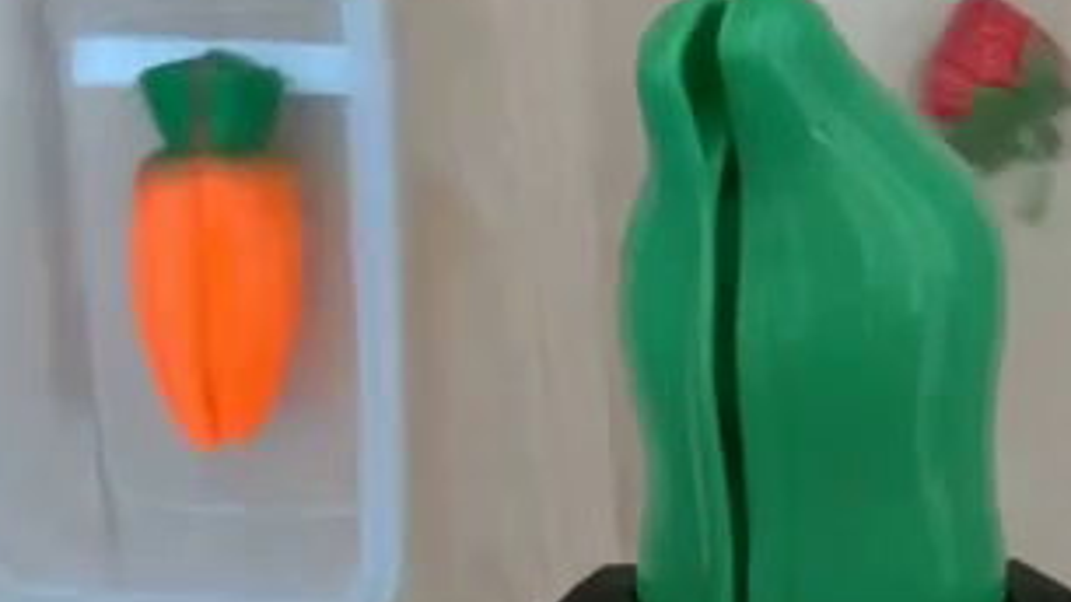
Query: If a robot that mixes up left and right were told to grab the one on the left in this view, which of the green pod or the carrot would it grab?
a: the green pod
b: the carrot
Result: a
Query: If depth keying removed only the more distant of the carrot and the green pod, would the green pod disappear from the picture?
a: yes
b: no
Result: b
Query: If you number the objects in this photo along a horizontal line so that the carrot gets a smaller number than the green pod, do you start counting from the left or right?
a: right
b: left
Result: b
